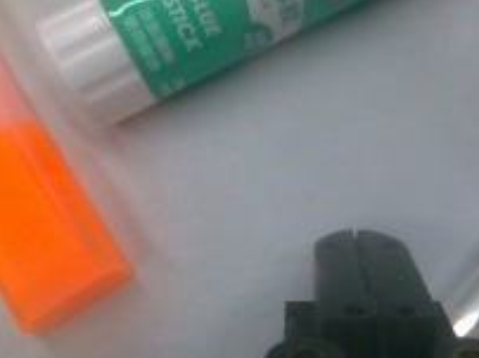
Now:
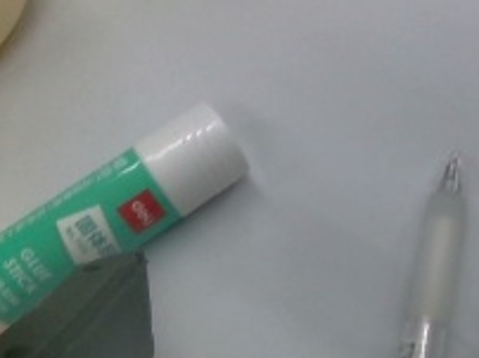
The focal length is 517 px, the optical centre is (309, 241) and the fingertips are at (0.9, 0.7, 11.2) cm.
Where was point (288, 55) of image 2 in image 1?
out of view
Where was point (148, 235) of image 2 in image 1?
[337, 6]
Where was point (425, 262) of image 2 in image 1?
out of view
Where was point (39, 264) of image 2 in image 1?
[207, 10]
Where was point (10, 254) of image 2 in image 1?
out of view
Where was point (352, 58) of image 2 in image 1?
out of view
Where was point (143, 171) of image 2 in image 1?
out of view
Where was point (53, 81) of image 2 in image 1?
out of view
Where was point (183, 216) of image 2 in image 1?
out of view
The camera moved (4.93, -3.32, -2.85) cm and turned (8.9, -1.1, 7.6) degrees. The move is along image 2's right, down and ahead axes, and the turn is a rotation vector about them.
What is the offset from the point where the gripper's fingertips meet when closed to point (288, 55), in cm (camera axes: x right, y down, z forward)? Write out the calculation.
Match in image 1: out of view, so can't triangulate
Depth by eye ≈ 18.3 cm
Right of the camera = (x - centre x) · depth / focal length = (288 - 309) · 18.3 / 517 = -0.7 cm
Down from the camera = (y - centre y) · depth / focal length = (55 - 241) · 18.3 / 517 = -6.6 cm
Offset = (right, down, depth) - fingertips = (-0.7, -6.6, 18.3) - (0.9, 0.7, 11.2) = (-1.6, -7.3, 7.1) cm
Between the fingers? no
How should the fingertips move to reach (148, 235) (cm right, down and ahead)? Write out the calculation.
Match in image 1: (337, 6)
Lens distortion: small
Corrected for the turn = (337, 6) rotated by (-8.9, 1.1, -7.6) degrees = (321, 95)
Disparity in x = 321 - 148 = 173 px
Pixels from centre = 321 - 309 = 12 px
Depth = (focal length · move right - pixels from centre · move ahead) / disparity = (517 · 4.93 - 12 · (-2.85)) / 173 = (2548.81 - (-34.2)) / 173 = 2583.01 / 173 = 14.9 cm
Right of the camera = (x - centre x) · depth / focal length = (148 - 309) · 14.9 / 517 = -4.6 cm
Down from the camera = (y - centre y) · depth / focal length = (235 - 241) · 14.9 / 517 = -0.2 cm
Offset = (right, down, depth) - fingertips = (-4.6, -0.2, 14.9) - (0.9, 0.7, 11.2) = (-5.5, -0.9, 3.7) cm
Between the fingers? no
